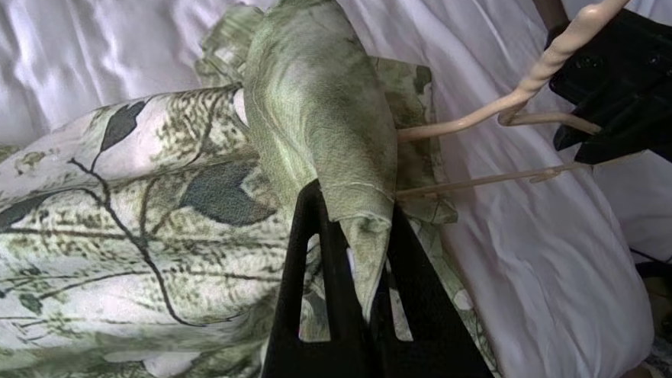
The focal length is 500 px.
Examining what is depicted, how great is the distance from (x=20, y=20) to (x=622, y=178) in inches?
41.29

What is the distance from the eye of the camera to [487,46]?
65.7 cm

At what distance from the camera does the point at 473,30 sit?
652 mm

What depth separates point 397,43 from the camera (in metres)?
0.572

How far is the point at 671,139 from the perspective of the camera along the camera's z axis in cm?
27.7

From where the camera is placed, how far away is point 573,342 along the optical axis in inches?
22.15

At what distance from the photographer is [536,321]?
1.791ft

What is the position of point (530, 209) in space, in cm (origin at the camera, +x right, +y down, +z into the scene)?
(22.3, 2.5, 59.6)

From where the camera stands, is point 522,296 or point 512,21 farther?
point 512,21

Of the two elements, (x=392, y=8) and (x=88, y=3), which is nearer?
(x=88, y=3)

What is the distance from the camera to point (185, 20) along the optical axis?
0.446m

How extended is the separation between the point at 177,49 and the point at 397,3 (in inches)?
11.11

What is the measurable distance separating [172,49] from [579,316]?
0.516 meters

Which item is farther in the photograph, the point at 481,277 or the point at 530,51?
the point at 530,51

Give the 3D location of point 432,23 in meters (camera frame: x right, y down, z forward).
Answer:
(0.112, -0.197, 0.614)

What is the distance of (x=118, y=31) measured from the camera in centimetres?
41.1

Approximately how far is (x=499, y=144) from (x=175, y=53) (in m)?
0.385
